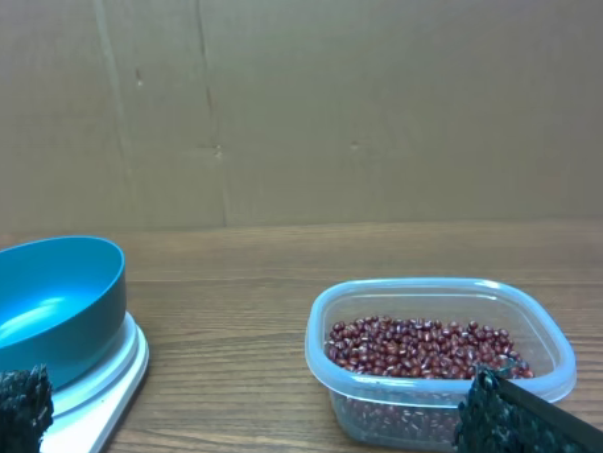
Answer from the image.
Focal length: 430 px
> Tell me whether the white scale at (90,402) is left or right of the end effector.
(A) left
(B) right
A
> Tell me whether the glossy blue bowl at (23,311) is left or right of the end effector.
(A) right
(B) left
B
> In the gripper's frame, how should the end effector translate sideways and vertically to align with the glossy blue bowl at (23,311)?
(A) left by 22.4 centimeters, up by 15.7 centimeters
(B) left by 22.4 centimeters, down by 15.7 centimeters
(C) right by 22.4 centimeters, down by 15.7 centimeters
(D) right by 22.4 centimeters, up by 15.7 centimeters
B
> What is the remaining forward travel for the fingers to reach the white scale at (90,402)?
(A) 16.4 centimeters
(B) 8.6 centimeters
A
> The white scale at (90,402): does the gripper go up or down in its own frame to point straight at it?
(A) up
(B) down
B
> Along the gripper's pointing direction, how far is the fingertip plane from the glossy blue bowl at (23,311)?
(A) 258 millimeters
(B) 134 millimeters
A
